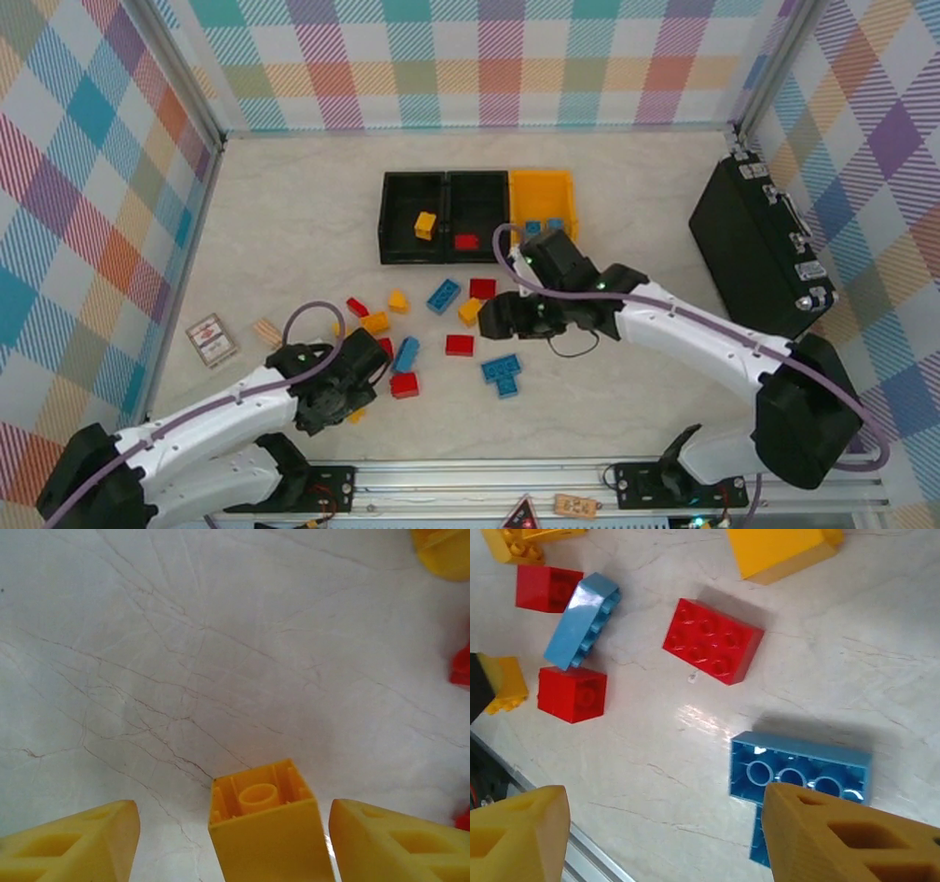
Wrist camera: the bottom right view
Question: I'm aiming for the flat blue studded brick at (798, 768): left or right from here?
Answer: Right, that's it.

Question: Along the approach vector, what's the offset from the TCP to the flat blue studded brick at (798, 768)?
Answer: Close to 6.8 cm.

